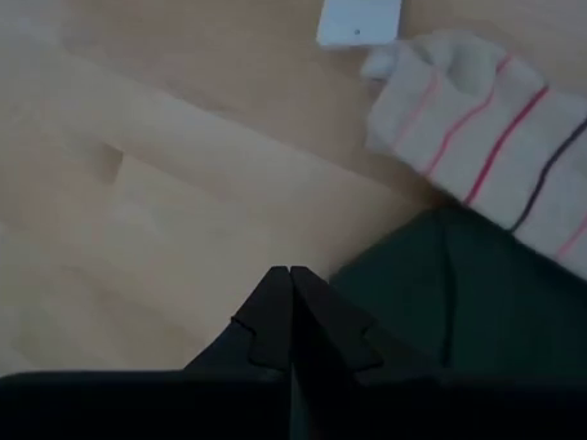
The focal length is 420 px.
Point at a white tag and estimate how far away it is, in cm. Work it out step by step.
Pixel: (361, 8)
Opposite edges: (321, 12), (400, 12)
Span in pixels = 400 - 321 = 79 px
True span ~ 3.5 cm
Depth = focal length * true span / span in pixels = 420 * 3.5 / 79 = 18.6 cm
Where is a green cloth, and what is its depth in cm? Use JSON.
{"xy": [479, 300], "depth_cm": 17.5}
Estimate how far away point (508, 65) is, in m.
0.19
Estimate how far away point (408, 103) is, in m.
0.18
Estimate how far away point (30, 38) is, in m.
0.27
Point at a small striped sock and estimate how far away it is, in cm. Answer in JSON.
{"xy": [505, 136], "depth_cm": 17.9}
